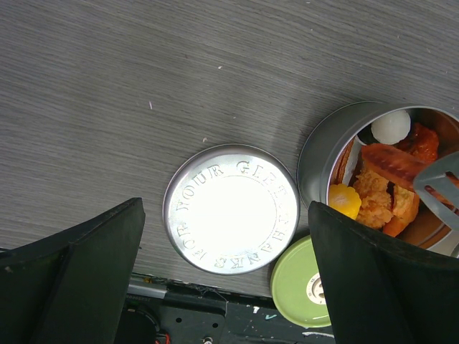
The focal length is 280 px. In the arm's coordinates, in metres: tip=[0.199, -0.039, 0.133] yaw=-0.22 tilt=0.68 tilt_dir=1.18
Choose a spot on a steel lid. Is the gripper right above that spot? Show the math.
Steel lid: at (232, 204)
Where the gripper would land: (210, 167)
Gap right in the image ≈ 0.020 m
Gap up in the image ≈ -0.036 m
Image right, in the arm's axes = (cos(yaw), sin(yaw)) = (cos(-0.22), sin(-0.22)) = (0.976, -0.218)
Image up, in the arm's axes = (-sin(yaw), cos(yaw)) = (0.218, 0.976)
Move = gap right × image right + gap up × image up = 0.020 × (0.976, -0.218) + (-0.036) × (0.218, 0.976) = (0.012, -0.039) m
Target = tip + move = (0.199, -0.039) + (0.012, -0.039) = (0.211, -0.078) m
Distance to move = √(0.012² + (-0.039)²) = 0.041 m
Lined up (within 0.02 m)? 0.041 ≥ 0.02, so no
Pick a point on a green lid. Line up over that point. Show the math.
Green lid: at (297, 290)
Where the gripper would land: (210, 167)
Gap right in the image ≈ 0.094 m
Gap up in the image ≈ -0.138 m
Image right, in the arm's axes = (cos(yaw), sin(yaw)) = (cos(-0.22), sin(-0.22)) = (0.976, -0.218)
Image up, in the arm's axes = (-sin(yaw), cos(yaw)) = (0.218, 0.976)
Move = gap right × image right + gap up × image up = 0.094 × (0.976, -0.218) + (-0.138) × (0.218, 0.976) = (0.062, -0.155) m
Target = tip + move = (0.199, -0.039) + (0.062, -0.155) = (0.261, -0.194) m
Distance to move = √(0.062² + (-0.155)²) = 0.167 m
Lined up to begin with (within 0.02 m)? 0.167 ≥ 0.02, so no
